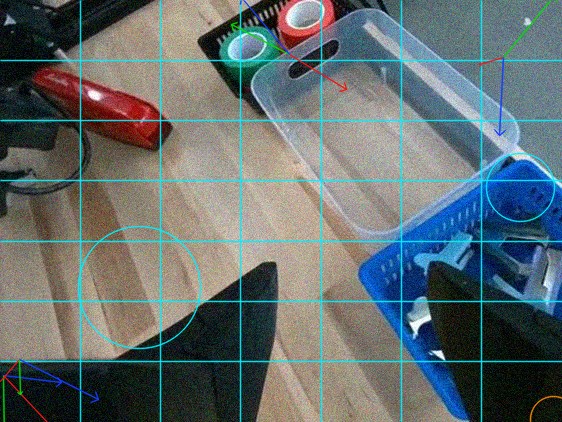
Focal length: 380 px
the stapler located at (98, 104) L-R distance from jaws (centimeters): 25.5 to the left
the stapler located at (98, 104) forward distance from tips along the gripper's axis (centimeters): 32.6
